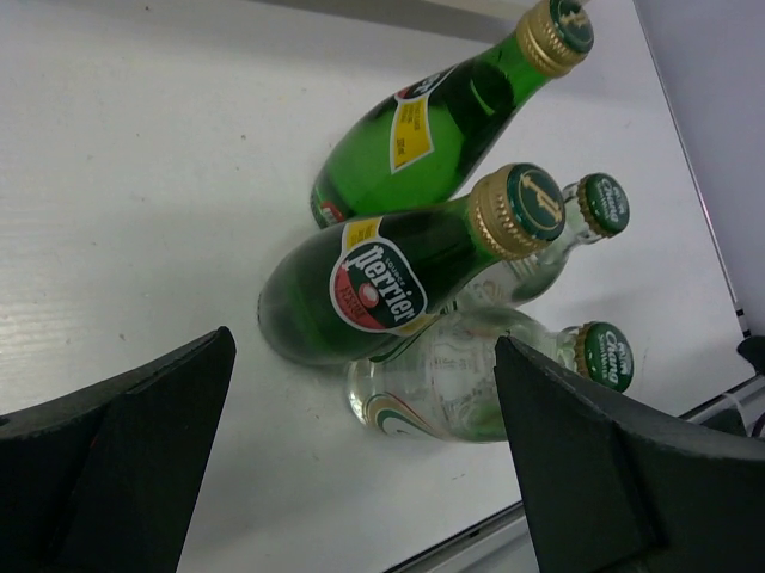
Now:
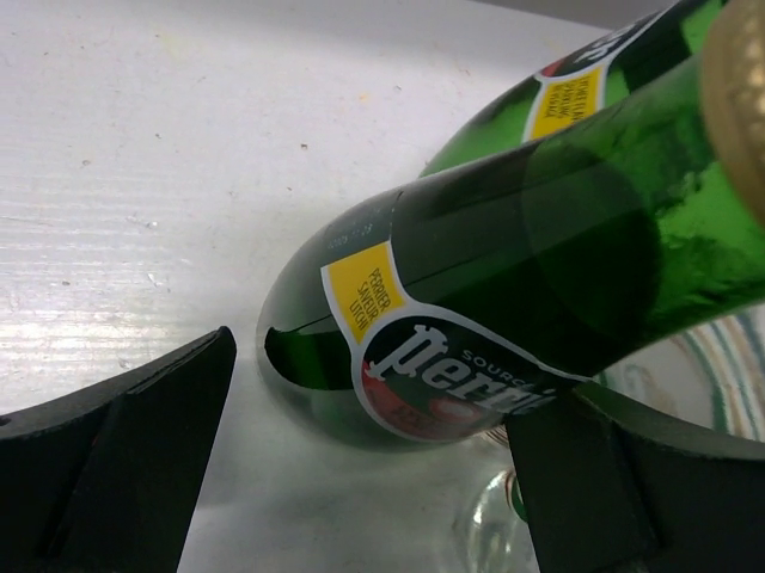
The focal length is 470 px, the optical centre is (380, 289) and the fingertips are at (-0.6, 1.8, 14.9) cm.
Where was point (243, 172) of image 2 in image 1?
[202, 158]
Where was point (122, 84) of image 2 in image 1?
[104, 96]
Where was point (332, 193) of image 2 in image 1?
[268, 171]
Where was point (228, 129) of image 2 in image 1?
[187, 127]
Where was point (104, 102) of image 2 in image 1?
[94, 111]
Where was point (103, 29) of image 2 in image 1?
[82, 54]
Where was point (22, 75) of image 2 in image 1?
[29, 93]
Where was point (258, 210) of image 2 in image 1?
[217, 186]
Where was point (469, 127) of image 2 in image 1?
[361, 122]
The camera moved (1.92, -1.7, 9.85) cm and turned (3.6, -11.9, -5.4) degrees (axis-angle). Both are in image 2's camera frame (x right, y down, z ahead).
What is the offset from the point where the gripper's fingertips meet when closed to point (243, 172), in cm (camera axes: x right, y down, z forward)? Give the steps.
Match in image 1: (202, 158)
Lens distortion: small
Without the rotation = (202, 158) rotated by (-3.6, 11.9, 5.4) degrees = (319, 185)
Disparity in x = 319 - 243 = 76 px
Pixels from centre = 319 - 380 = -61 px
Depth = (focal length * move right - pixels from centre * move ahead) / disparity = (470 * 1.92 - (-61) * 9.85) / 76 = (902.4 - (-600.85)) / 76 = 1503.25 / 76 = 19.8 cm
Right of the camera = (x - centre x) * depth / focal length = (243 - 380) * 19.8 / 470 = -5.8 cm
Down from the camera = (y - centre y) * depth / focal length = (172 - 289) * 19.8 / 470 = -4.9 cm
From the fingertips = (right, down, depth) - fingertips = (-5.8, -4.9, 19.8) - (-0.6, 1.8, 14.9) = (-5.2, -6.7, 4.9) cm
Between the fingers? no
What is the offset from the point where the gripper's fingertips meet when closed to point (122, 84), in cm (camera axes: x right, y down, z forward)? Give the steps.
Match in image 1: (104, 96)
Lens distortion: small
Without the rotation = (104, 96) rotated by (-3.6, 11.9, 5.4) degrees = (242, 127)
Disparity in x = 242 - 122 = 120 px
Pixels from centre = 242 - 380 = -138 px
Depth = (focal length * move right - pixels from centre * move ahead) / disparity = (470 * 1.92 - (-138) * 9.85) / 120 = (902.4 - (-1359.3)) / 120 = 2261.7 / 120 = 18.8 cm
Right of the camera ~ -10.5 cm
Down from the camera ~ -8.4 cm
From the fingertips = (right, down, depth) - fingertips = (-10.5, -8.4, 18.8) - (-0.6, 1.8, 14.9) = (-9.9, -10.2, 3.9) cm
Between the fingers? no
